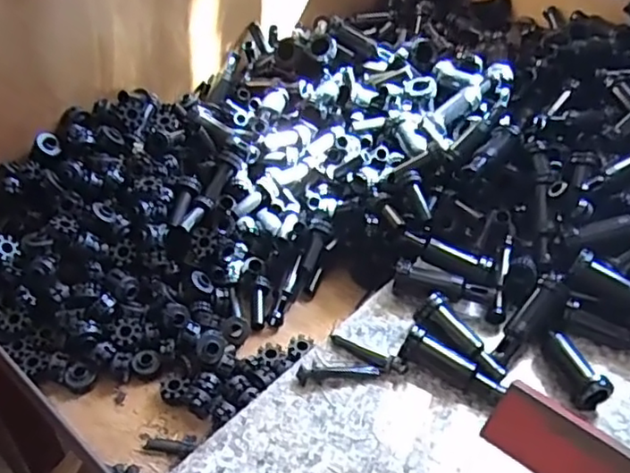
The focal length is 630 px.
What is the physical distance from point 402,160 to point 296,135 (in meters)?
0.087

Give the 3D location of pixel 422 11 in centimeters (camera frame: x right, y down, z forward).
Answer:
(11.3, -23.9, 69.1)

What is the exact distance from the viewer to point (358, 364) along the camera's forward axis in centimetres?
40.0

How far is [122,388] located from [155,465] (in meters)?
0.059

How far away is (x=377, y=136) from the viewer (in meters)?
0.520

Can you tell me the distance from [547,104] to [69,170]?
1.269 feet

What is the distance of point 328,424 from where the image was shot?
0.367 meters

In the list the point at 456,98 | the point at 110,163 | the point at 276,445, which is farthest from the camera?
the point at 456,98

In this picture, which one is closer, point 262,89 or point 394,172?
point 394,172

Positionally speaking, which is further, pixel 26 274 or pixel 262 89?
pixel 262 89

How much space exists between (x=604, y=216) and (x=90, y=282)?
0.355 m

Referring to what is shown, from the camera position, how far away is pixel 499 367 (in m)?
0.391

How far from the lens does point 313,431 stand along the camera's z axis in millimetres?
363

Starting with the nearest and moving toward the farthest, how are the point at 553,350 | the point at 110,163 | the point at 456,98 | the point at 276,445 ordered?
the point at 276,445, the point at 553,350, the point at 110,163, the point at 456,98

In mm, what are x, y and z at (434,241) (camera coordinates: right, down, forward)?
(83, 4, 446)

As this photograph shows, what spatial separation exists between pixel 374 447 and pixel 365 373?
50mm

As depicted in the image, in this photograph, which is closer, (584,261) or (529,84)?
(584,261)

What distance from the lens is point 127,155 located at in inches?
18.52

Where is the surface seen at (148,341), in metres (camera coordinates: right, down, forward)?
(-0.111, 0.070, 0.413)

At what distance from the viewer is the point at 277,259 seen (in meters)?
0.479

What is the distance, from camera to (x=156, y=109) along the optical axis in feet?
1.665

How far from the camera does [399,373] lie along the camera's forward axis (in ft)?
1.287

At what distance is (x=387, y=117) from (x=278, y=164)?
10.0 cm
